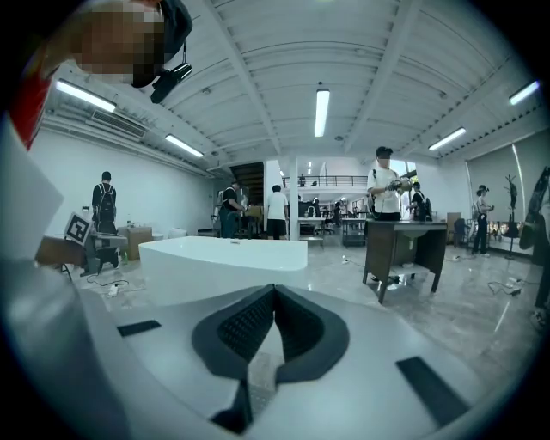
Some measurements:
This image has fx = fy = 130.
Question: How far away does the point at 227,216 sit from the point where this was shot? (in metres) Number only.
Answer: 2.86

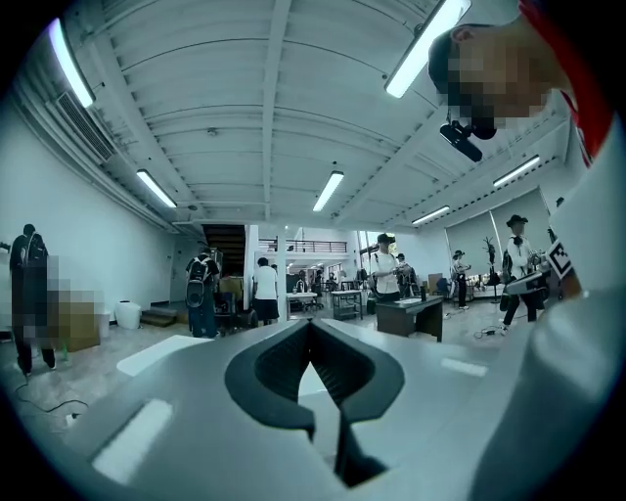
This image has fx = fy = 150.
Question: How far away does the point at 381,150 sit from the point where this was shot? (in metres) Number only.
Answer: 1.92

